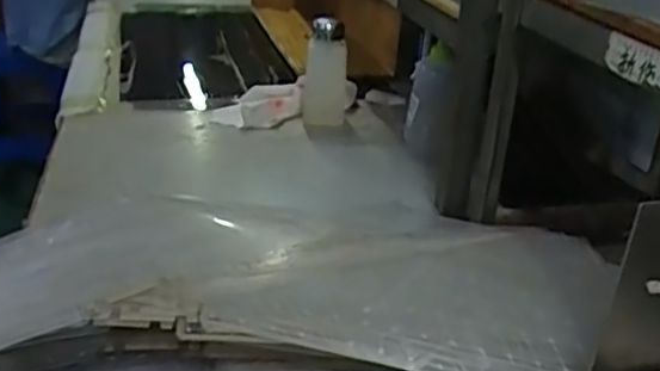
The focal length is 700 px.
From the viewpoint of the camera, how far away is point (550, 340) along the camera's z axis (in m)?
0.46

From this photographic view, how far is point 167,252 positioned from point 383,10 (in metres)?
0.79

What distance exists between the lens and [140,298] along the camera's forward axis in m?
0.43

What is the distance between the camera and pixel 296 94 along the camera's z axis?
3.142ft

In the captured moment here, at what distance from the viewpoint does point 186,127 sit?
0.85 metres

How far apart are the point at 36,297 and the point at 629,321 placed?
36.6cm

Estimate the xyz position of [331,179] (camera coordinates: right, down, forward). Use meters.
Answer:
(0.001, -0.007, 0.815)

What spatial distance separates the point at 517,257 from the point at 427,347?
0.13 m

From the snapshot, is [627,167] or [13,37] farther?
[13,37]

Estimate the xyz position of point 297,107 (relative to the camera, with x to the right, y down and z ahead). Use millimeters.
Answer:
(-44, -106, 965)

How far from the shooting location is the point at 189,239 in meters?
0.50

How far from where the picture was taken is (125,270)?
465mm

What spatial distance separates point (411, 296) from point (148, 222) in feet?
0.69

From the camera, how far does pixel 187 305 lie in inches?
17.12

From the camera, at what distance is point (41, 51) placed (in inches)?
61.59

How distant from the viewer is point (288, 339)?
1.405 ft

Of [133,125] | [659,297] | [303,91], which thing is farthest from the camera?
[303,91]

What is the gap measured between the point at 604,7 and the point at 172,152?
0.55 metres

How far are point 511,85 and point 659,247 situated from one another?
0.746ft

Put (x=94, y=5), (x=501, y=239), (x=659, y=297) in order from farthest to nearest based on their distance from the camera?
(x=94, y=5), (x=501, y=239), (x=659, y=297)

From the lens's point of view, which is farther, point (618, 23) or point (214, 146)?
point (214, 146)

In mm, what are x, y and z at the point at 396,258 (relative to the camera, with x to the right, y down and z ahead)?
(49, 54, 515)

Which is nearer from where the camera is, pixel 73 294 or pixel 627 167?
pixel 73 294
